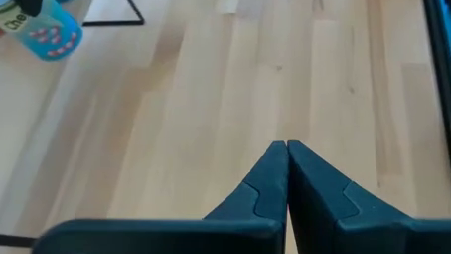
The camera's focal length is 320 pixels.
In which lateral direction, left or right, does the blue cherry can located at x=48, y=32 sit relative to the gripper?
Left!

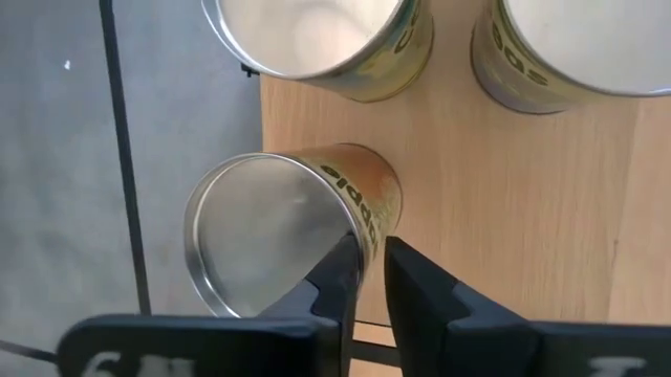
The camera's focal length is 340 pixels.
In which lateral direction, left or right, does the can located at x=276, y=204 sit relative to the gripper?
Left!

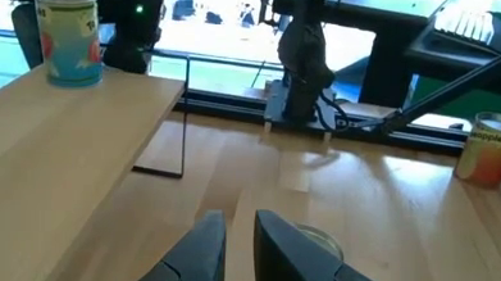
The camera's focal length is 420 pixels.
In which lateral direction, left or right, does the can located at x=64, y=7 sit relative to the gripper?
Left!

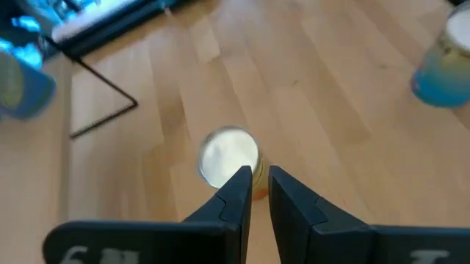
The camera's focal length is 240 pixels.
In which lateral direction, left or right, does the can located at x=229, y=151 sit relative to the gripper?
Left!

